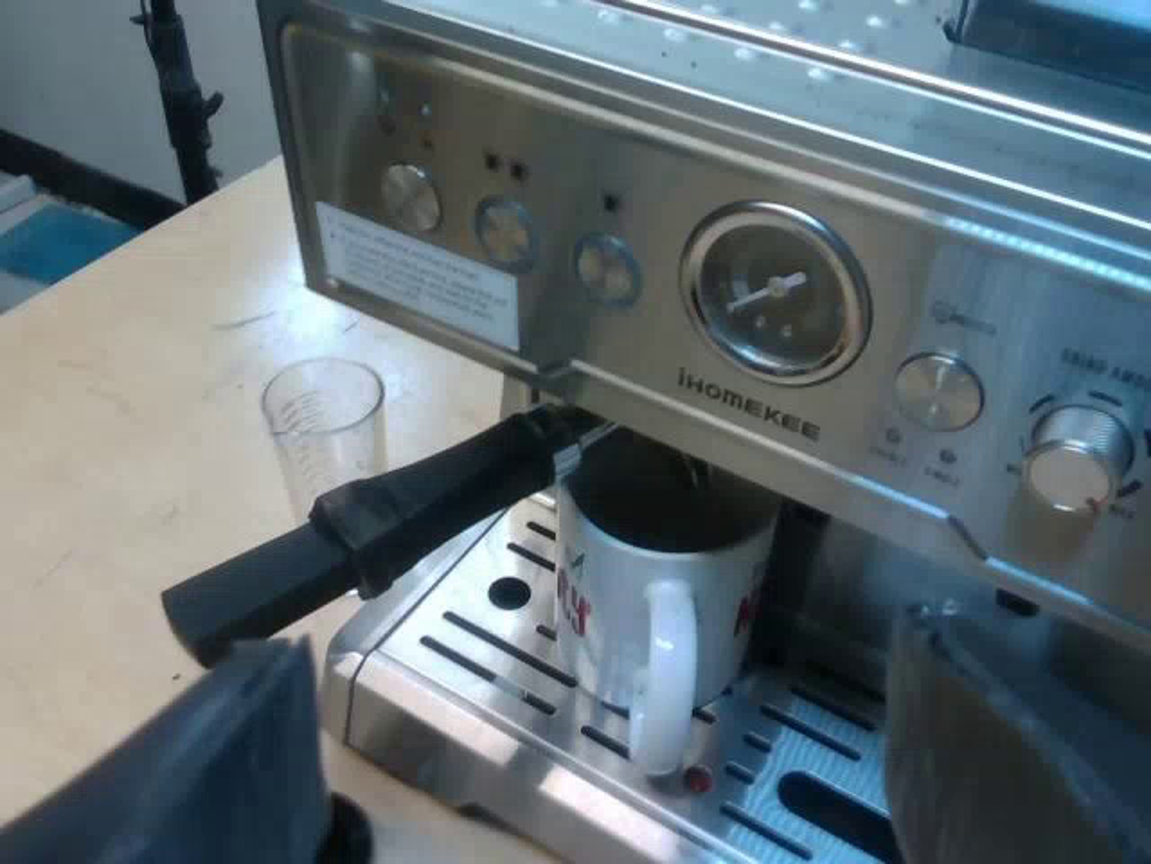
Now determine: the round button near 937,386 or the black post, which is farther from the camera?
The black post
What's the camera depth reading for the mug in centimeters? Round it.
38 cm
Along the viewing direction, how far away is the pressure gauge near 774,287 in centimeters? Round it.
26 cm
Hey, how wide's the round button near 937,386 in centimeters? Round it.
2 cm
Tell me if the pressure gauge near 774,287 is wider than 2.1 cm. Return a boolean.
True
